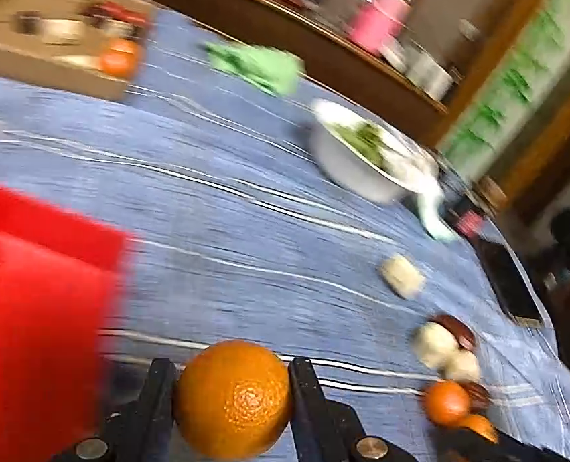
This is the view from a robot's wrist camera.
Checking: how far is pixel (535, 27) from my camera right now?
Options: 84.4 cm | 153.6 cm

84.4 cm

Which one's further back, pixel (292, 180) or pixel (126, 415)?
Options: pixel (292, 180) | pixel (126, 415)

pixel (292, 180)

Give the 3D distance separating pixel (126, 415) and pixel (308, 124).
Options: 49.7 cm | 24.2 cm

49.7 cm

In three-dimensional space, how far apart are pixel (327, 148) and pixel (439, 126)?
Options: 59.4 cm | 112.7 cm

59.4 cm

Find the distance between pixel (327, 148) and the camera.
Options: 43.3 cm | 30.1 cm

43.3 cm

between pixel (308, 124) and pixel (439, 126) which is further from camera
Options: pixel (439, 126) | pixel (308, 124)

pixel (439, 126)

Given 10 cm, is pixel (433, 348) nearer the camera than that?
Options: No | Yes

No

